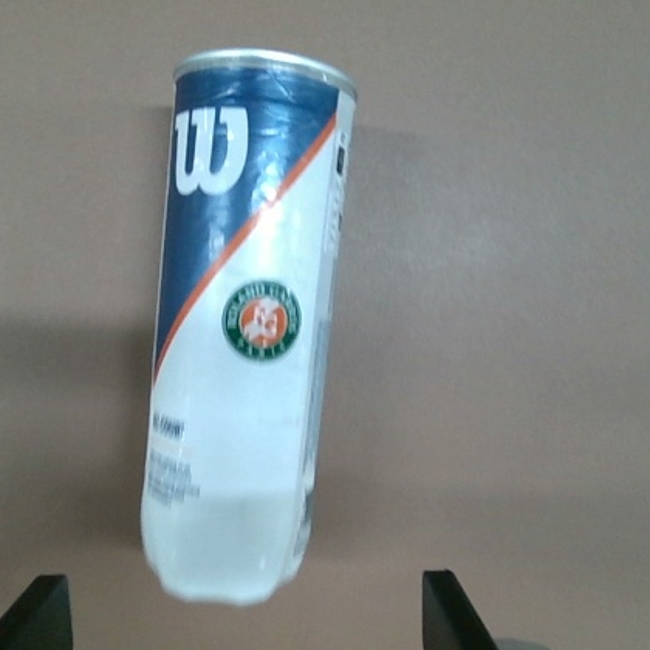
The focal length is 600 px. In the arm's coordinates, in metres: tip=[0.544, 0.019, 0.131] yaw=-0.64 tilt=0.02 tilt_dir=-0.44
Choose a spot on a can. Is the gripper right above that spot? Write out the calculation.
Can: at (260, 135)
Going straight down, the gripper lands at: (253, 504)
Gap right in the picture ~ 0.005 m
Gap up in the picture ~ 0.132 m
Picture right, in the arm's axes = (cos(yaw), sin(yaw)) = (cos(-0.64), sin(-0.64)) = (0.802, -0.597)
Picture up, in the arm's axes = (-sin(yaw), cos(yaw)) = (0.597, 0.802)
Move = gap right * picture right + gap up * picture up = 0.005 * (0.802, -0.597) + 0.132 * (0.597, 0.802) = (0.083, 0.103) m
Goal = tip + move = (0.544, 0.019) + (0.083, 0.103) = (0.627, 0.122) m
Length of the move = sqrt(0.083**2 + 0.103**2) = 0.132 m
Lined up (within 0.02 m)? 0.132 >= 0.02, so no
